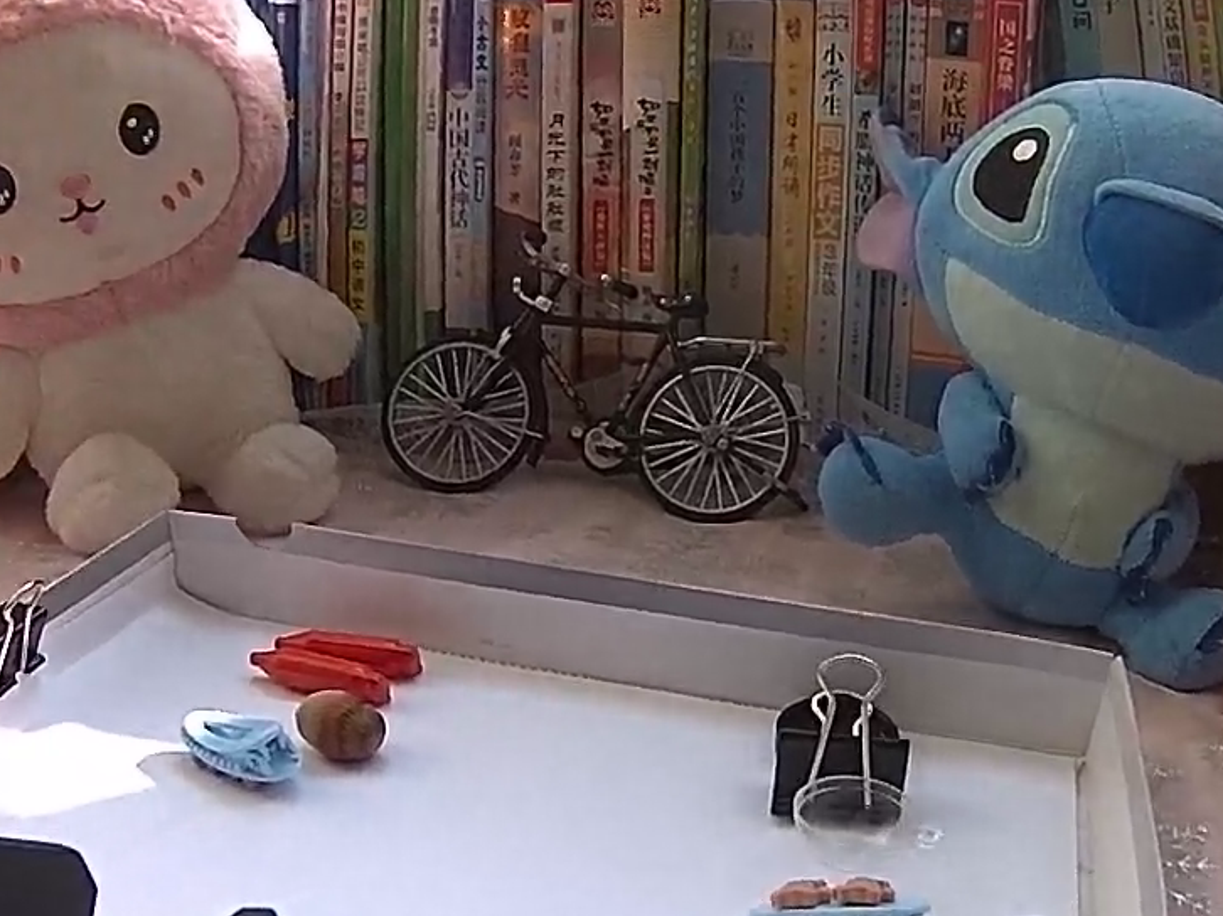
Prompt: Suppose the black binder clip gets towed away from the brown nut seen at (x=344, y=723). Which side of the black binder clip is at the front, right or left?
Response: right

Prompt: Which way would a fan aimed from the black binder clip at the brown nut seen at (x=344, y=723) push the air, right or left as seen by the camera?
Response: left

